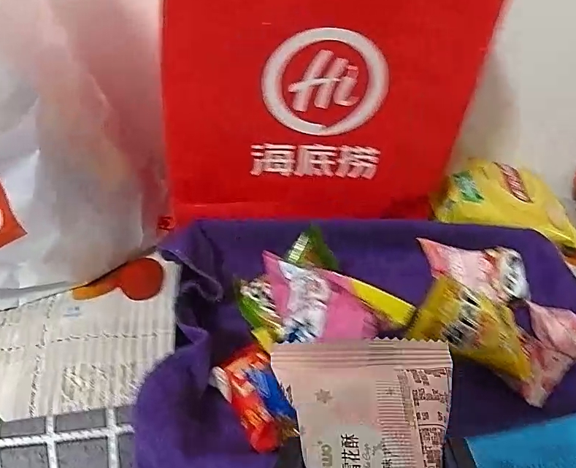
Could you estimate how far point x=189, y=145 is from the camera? 32.6 cm
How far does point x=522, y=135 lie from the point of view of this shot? 47.9 cm
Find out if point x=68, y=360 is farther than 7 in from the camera yep
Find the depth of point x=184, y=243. 33.7 cm
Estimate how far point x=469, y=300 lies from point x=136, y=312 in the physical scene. 24.3 cm
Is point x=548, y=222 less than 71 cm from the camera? yep
